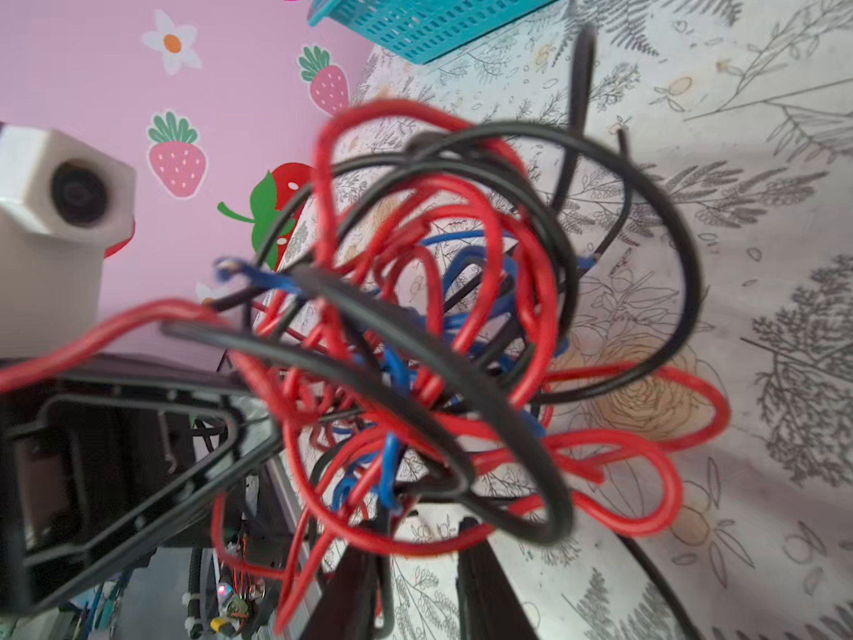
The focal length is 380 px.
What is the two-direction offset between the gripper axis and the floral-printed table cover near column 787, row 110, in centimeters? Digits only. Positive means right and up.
[+13.2, +9.2]
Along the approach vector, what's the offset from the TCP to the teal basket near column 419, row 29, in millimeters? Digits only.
328
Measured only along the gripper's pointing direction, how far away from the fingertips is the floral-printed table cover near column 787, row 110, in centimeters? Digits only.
8.6
